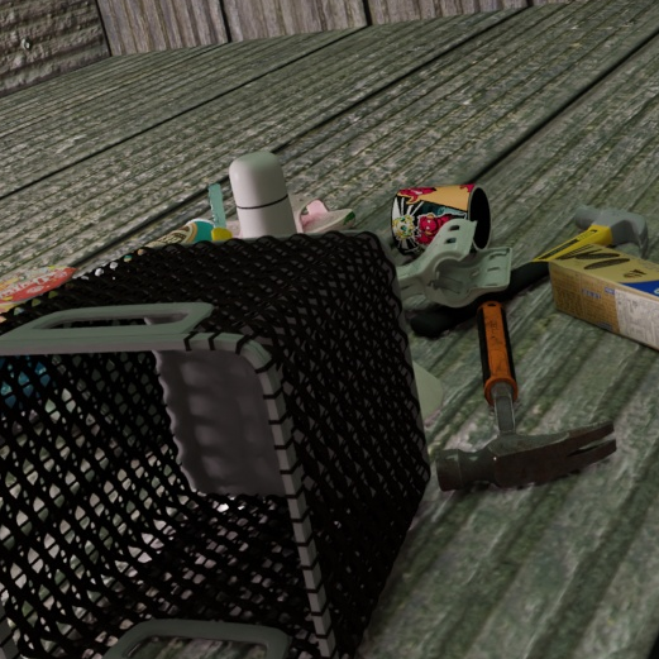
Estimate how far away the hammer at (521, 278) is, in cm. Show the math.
Edge pixels: (409, 312), (645, 221)
Physical span across the view ≈ 27.4 cm
Apparent span = √((645 - 409)² + (312 - 221)²) = 253 px
Focal length ≈ 1160 px
Distance = focal length · physical span / apparent span = 1160 · 27.4 / 253 = 125.6 cm
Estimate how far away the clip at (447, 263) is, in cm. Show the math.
Edge pixels: (396, 269), (511, 269)
Physical span across the view ≈ 12.0 cm
Apparent span = 511 - 396 = 115 px
Distance = focal length · physical span / apparent span = 1160 · 12.0 / 115 = 121.0 cm
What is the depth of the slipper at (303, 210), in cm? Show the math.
Edge pixels: (226, 220), (355, 212)
Physical span across the view ≈ 17.5 cm
Apparent span = √((355 - 226)² + (220 - 212)²) = 129 px
Distance = focal length · physical span / apparent span = 1160 · 17.5 / 129 = 157.4 cm
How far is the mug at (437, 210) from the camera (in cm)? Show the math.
Edge pixels: (390, 220), (491, 220)
Physical span across the view ≈ 12.2 cm
Apparent span = 491 - 390 = 101 px
Distance = focal length · physical span / apparent span = 1160 · 12.2 / 101 = 140.1 cm
